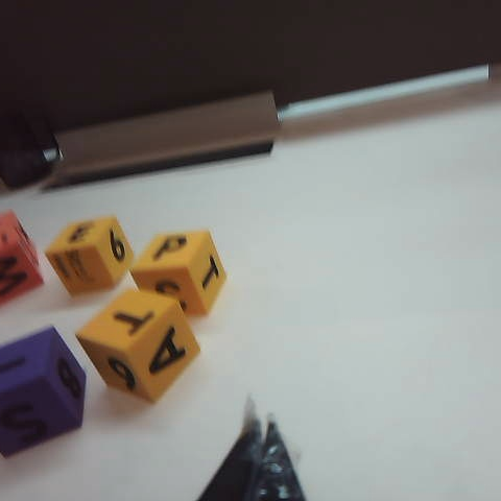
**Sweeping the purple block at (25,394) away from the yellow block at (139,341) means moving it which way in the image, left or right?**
Left.

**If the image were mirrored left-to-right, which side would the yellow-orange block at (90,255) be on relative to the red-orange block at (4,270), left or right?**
Left.

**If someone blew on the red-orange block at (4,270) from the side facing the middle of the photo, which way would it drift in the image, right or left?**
Left.

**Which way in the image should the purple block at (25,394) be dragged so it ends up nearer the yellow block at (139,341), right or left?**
Right.

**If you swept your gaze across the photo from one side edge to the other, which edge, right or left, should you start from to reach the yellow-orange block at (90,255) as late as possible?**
Right.

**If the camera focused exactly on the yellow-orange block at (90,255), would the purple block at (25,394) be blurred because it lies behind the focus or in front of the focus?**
In front of the focus.

